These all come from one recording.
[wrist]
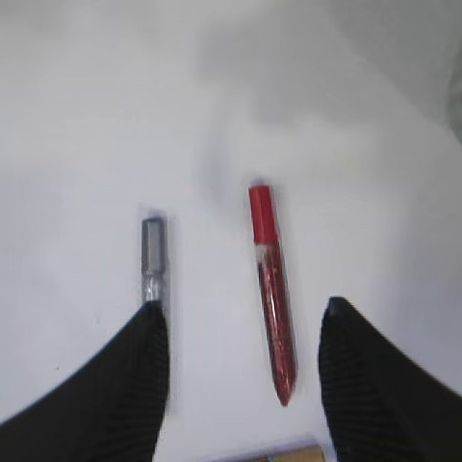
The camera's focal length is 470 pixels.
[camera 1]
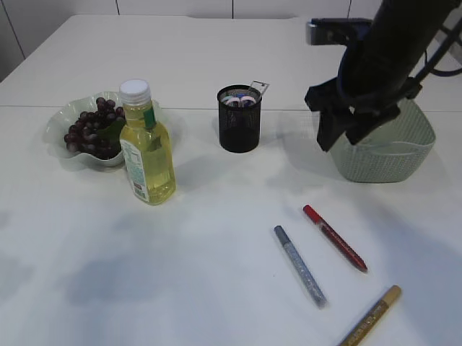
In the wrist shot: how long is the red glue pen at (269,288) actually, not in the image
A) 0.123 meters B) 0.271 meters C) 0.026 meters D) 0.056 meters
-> A) 0.123 meters
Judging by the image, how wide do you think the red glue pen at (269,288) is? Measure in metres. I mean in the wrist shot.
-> 0.016 meters.
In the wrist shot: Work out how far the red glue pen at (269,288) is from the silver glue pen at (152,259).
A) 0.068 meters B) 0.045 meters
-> A) 0.068 meters
